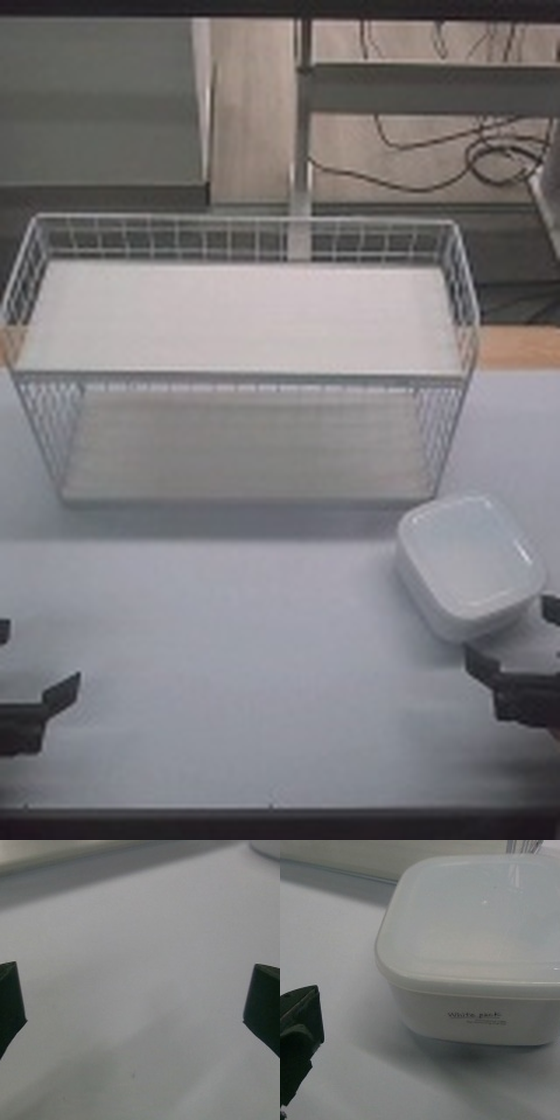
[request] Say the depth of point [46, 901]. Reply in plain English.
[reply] It's 20.2 cm away.
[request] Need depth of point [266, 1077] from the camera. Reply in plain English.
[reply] It's about 14.8 cm away.
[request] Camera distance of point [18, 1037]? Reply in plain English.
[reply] It's roughly 13.2 cm from the lens.
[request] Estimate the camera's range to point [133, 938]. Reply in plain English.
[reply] It's about 19.4 cm away.
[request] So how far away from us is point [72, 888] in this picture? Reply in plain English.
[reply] It's 21.8 cm away.
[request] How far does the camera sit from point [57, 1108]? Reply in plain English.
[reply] That's 11.6 cm.
